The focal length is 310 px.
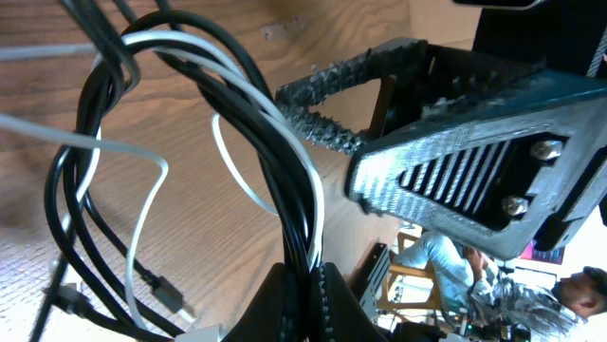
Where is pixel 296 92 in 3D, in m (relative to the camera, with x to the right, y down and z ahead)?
(-0.004, -0.033, 0.129)

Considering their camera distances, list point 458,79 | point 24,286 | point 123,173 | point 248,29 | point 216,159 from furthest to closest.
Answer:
point 248,29
point 216,159
point 123,173
point 24,286
point 458,79

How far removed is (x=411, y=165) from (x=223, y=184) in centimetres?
24.1

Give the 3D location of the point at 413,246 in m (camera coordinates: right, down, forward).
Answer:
(0.638, 0.446, 1.831)

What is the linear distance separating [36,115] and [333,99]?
35.3 centimetres

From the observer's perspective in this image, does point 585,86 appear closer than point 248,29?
Yes

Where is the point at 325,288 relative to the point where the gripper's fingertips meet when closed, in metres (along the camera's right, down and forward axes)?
(0.006, -0.005, -0.019)

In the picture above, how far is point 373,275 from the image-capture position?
572 mm

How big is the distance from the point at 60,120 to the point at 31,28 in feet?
0.175

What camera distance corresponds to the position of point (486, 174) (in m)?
0.100

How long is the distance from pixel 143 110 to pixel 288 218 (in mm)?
198

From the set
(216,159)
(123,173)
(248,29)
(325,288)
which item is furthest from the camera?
(248,29)

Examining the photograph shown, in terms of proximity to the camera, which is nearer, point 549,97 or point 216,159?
point 549,97

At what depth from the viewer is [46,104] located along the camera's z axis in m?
0.187

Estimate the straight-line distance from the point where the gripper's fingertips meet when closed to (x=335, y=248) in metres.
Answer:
0.411

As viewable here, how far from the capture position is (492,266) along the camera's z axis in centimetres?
183.6

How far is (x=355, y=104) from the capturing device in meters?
0.522

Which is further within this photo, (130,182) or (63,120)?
(130,182)

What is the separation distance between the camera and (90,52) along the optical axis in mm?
203

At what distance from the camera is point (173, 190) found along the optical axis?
25.9 cm

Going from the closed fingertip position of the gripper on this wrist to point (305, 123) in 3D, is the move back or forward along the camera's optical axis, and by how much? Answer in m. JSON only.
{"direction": "forward", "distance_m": 0.039}

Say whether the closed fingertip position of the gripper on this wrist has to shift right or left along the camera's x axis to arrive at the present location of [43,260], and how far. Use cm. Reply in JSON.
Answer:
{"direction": "left", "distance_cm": 16.3}

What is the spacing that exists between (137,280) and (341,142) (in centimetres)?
20.1

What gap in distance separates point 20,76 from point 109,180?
0.078m

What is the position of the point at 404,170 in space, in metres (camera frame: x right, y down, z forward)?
(0.028, 0.000, 0.089)

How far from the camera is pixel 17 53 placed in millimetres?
175

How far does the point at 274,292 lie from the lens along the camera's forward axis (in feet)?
0.242
